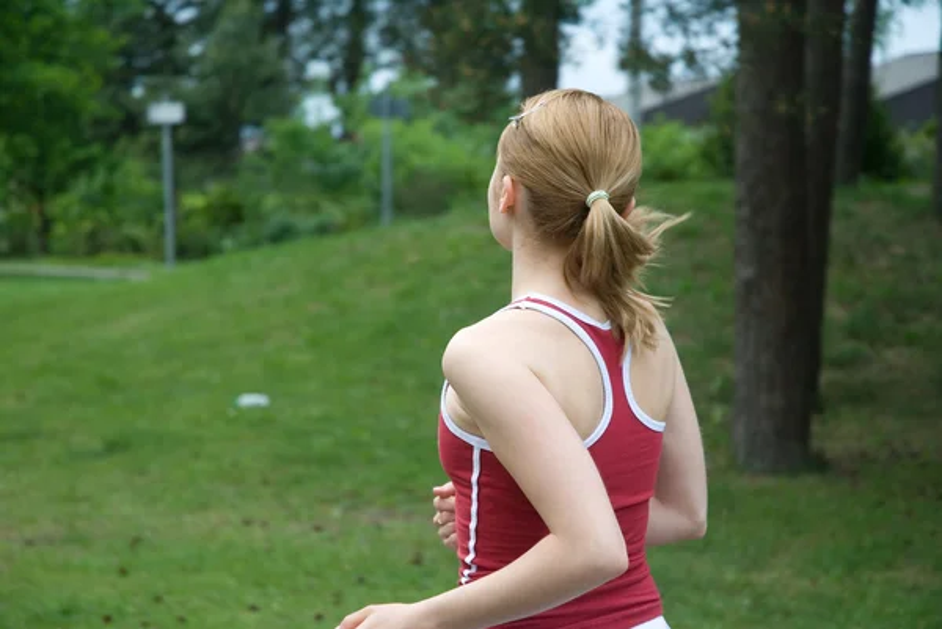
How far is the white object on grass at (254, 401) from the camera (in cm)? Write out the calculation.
Edges: (235, 401), (270, 399)
Physical size ≈ 34.2 cm
Size in the image = √((270 - 235)² + (401 - 399)²) = 35 px
Focal length ≈ 1290 px
Distance = focal length × physical size / size in the image = 1290 × 34.2 / 35 = 1260.5 cm
